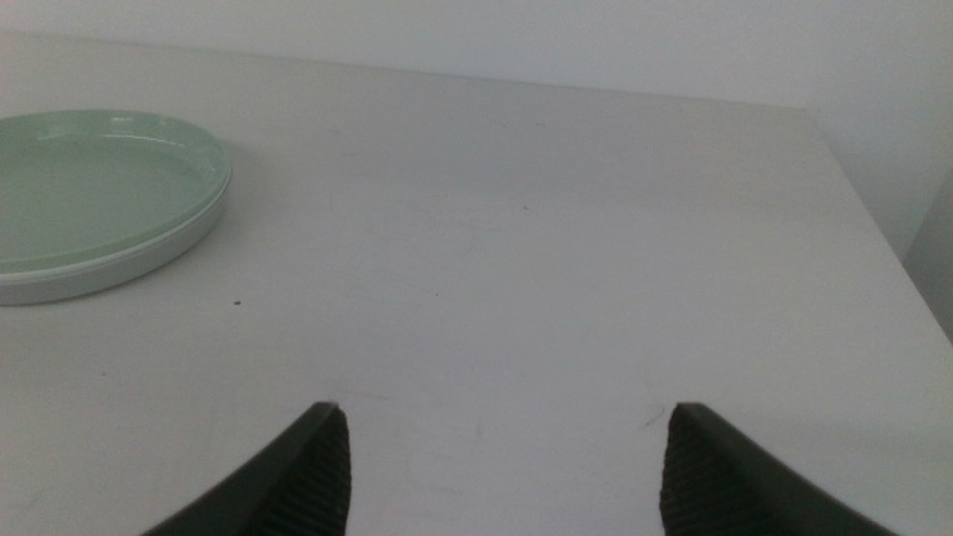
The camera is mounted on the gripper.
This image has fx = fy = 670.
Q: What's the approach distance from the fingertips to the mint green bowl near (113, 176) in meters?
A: The mint green bowl is 0.315 meters ahead.
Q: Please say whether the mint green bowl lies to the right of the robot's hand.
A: no
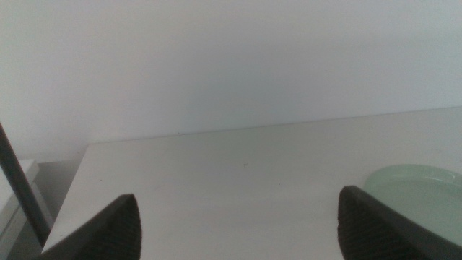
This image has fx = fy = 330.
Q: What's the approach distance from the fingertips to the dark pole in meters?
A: The dark pole is 0.238 meters ahead.
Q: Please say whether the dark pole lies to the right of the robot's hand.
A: no
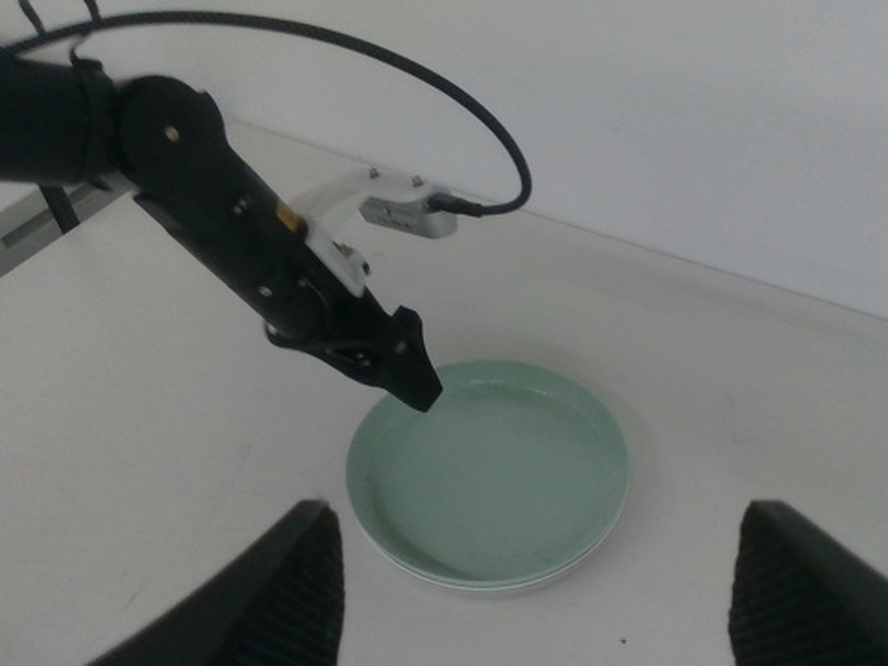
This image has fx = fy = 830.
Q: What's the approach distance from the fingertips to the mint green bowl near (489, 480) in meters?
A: The mint green bowl is 0.387 meters ahead.
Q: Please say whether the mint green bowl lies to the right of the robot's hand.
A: no
